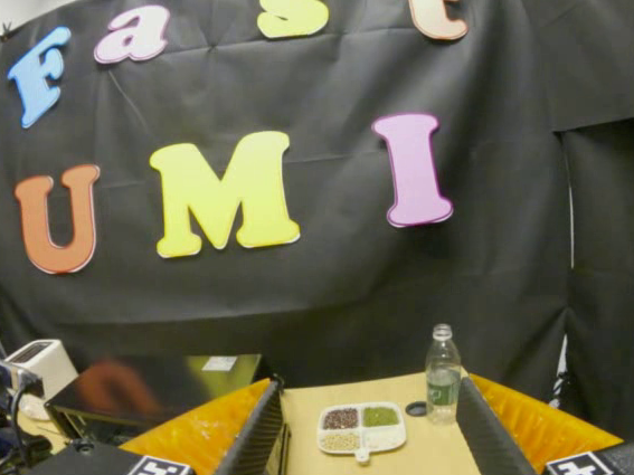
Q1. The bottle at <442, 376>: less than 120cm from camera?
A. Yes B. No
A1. A.

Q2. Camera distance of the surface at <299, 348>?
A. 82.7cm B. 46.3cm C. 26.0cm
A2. A.

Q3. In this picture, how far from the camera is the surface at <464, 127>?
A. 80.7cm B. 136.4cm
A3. A.

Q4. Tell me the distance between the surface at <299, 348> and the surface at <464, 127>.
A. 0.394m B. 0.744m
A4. B.

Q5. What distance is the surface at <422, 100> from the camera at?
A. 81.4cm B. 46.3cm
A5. A.

